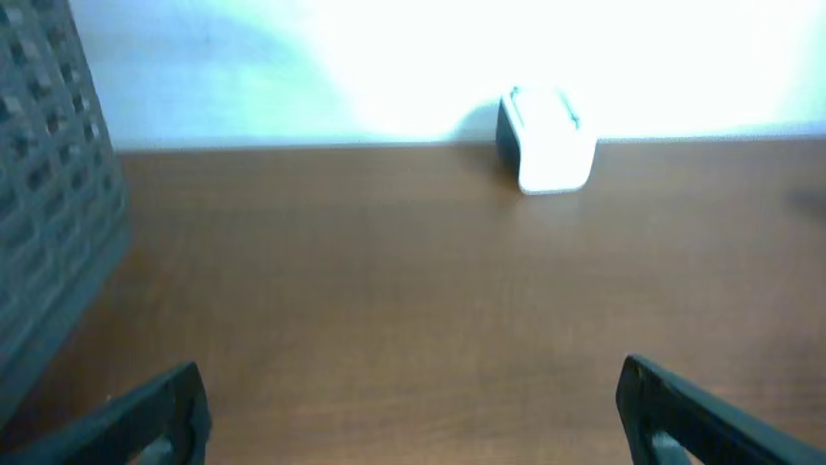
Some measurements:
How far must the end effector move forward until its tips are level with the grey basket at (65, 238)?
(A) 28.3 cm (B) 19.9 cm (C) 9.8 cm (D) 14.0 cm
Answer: B
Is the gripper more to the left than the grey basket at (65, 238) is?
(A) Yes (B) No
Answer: B
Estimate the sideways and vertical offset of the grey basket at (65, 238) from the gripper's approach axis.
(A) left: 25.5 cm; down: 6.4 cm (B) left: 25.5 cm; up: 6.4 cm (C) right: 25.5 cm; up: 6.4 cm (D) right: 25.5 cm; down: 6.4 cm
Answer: A
